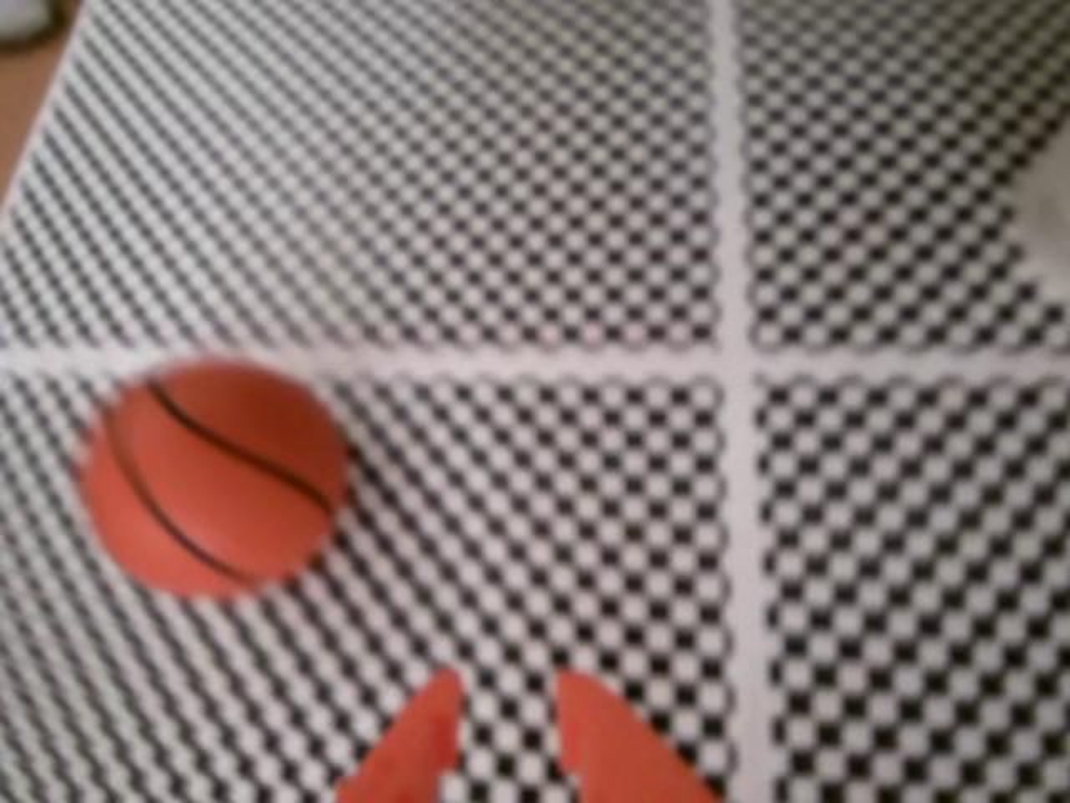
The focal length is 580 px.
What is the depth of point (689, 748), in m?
0.157
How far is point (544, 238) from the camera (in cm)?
19.5
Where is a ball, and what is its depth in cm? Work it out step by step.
Pixel: (213, 475)
Edges: (212, 362), (212, 594)
Size in the image = 594 - 362 = 232 px
Actual size ≈ 5.4 cm
Distance from the camera = focal length × actual size / size in the image = 580 × 5.4 / 232 = 13.5 cm
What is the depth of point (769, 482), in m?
0.168
